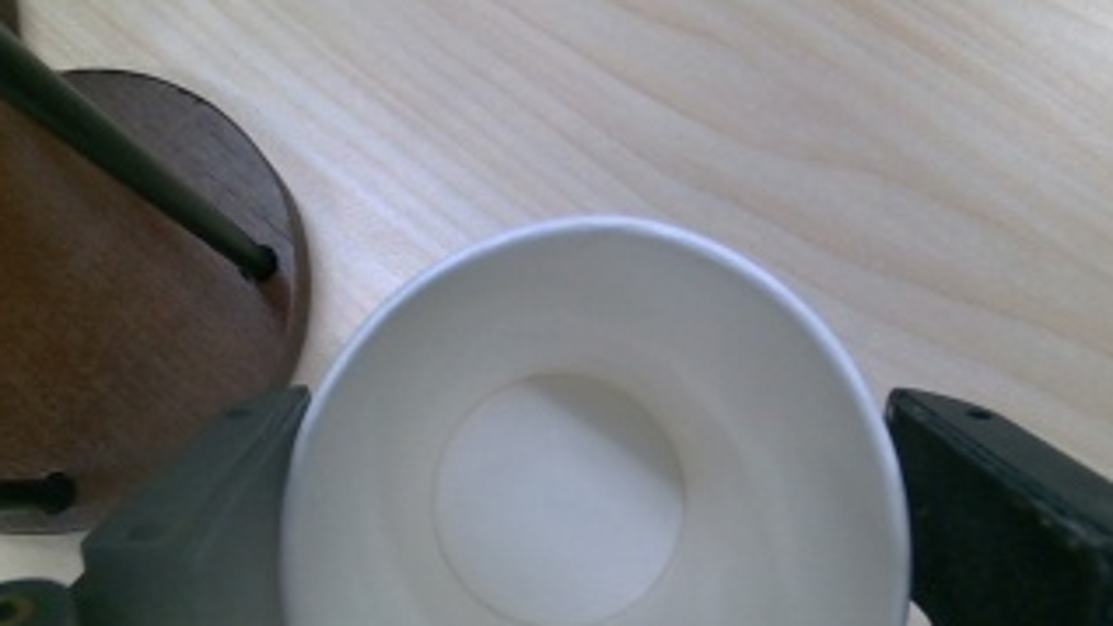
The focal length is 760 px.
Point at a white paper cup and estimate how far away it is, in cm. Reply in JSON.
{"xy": [596, 533], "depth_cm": 16.0}
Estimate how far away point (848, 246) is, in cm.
17.2
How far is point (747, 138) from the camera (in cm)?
17.7
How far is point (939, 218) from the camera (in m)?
0.172
